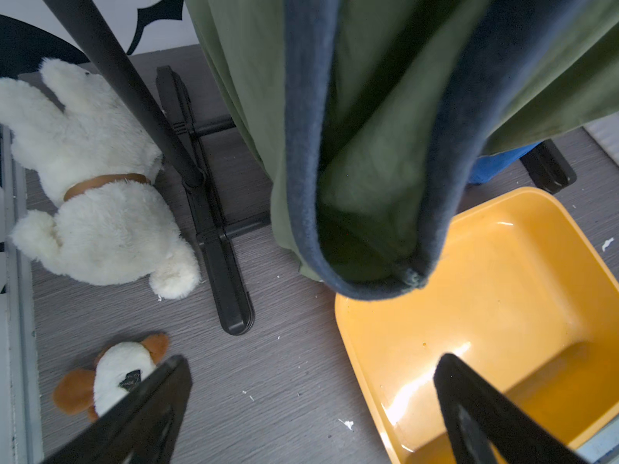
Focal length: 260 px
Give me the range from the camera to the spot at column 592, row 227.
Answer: 17 inches
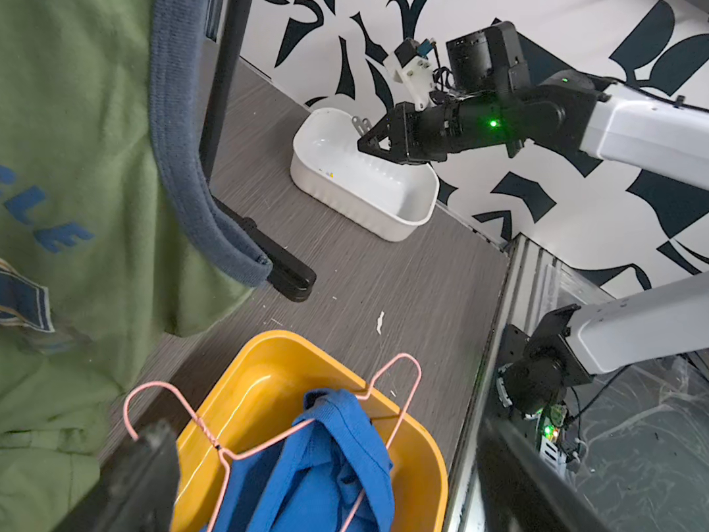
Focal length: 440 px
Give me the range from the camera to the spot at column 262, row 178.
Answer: 27 inches
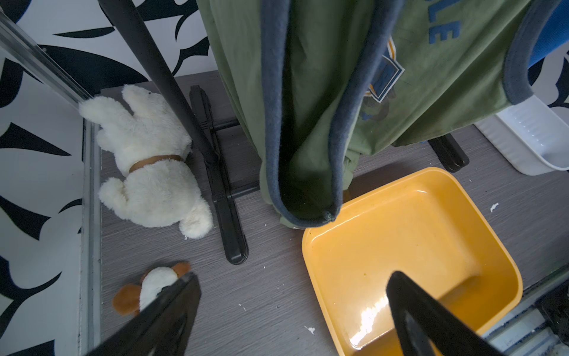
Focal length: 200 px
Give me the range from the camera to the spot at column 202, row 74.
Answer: 21 inches
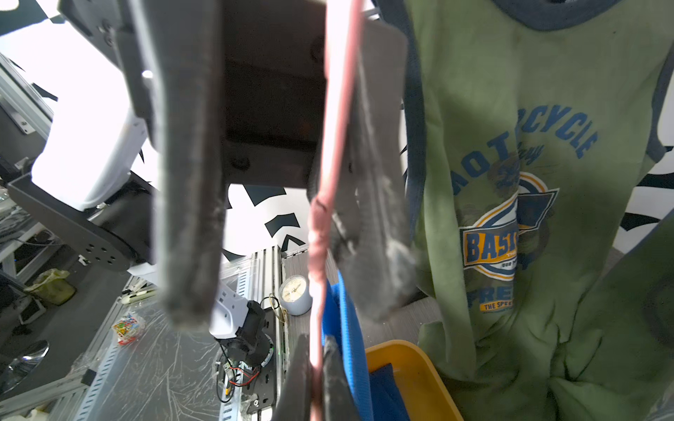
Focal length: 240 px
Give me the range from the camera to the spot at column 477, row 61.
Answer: 8 inches
